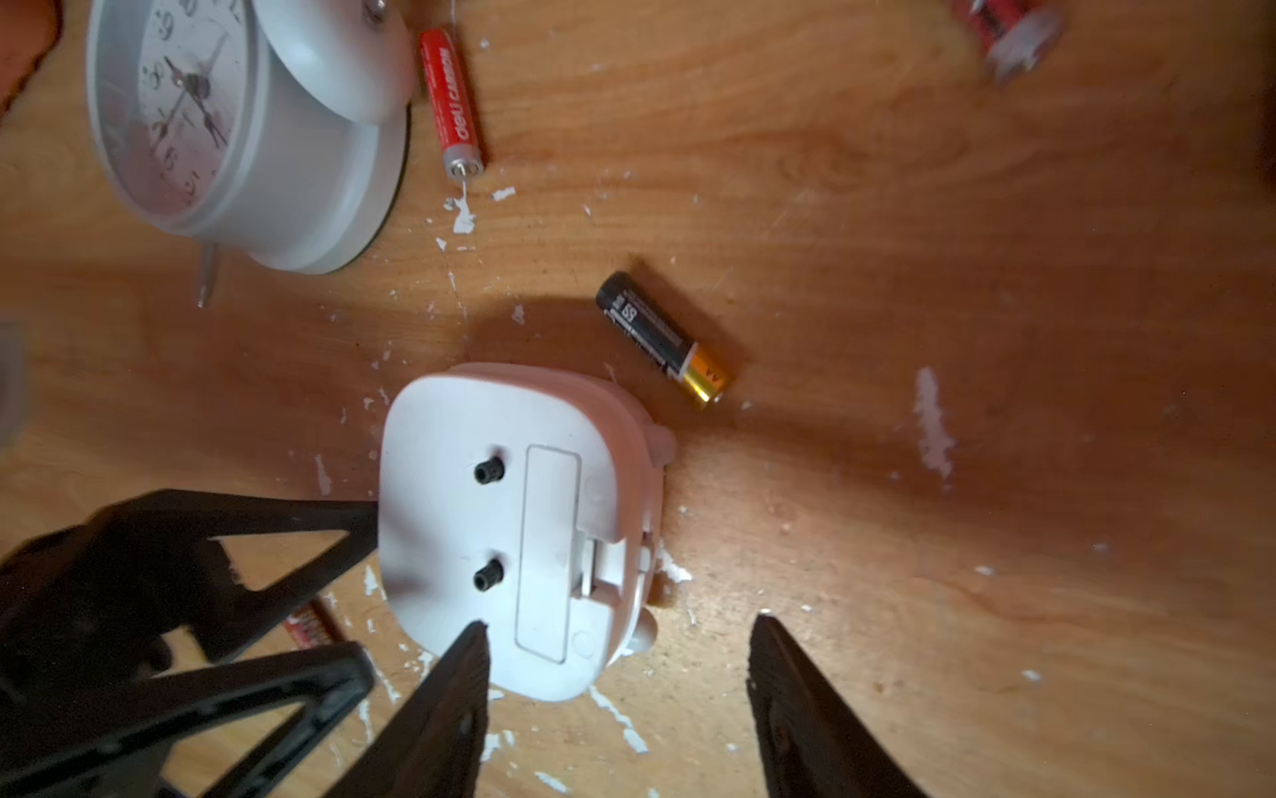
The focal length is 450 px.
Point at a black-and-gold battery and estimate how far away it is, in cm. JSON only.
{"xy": [631, 308], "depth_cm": 13.9}
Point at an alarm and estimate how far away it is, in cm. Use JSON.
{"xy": [250, 101], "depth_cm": 14.1}
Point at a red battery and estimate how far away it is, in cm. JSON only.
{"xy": [449, 95], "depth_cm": 16.2}
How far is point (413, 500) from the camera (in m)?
0.146
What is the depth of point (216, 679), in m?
0.114
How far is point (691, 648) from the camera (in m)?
0.155
